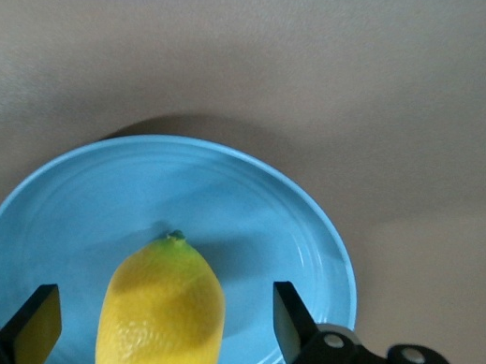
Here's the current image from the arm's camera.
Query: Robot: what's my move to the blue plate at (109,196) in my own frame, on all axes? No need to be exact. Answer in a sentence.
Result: Head 3 cm to the left, 3 cm up and 4 cm forward.
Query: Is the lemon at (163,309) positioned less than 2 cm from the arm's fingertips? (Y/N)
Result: Y
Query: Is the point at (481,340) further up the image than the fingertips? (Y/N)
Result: N.
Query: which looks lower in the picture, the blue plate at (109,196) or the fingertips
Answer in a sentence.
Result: In the picture, the fingertips appear lower than the blue plate at (109,196).
